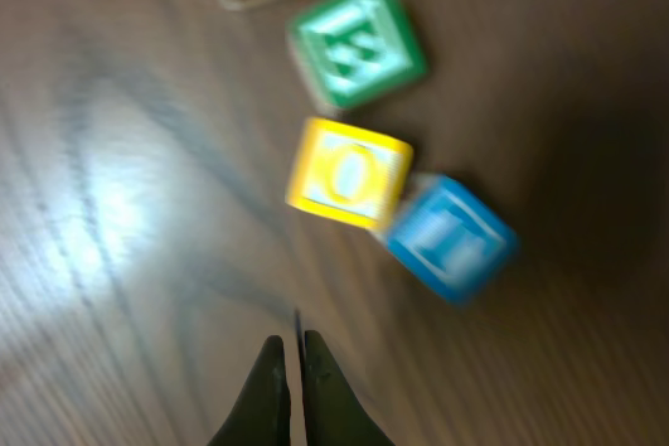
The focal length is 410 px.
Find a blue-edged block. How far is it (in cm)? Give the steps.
Location: (449, 240)
Opposite edges: (411, 205), (491, 277)
Span in the image = √((491 - 411)² + (277 - 205)²) = 108 px
Real span ≈ 3.5 cm
Distance from the camera = focal length × real span / span in the image = 410 × 3.5 / 108 = 13.3 cm
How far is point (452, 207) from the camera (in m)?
0.128
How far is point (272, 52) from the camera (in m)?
0.154
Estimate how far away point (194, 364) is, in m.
0.172
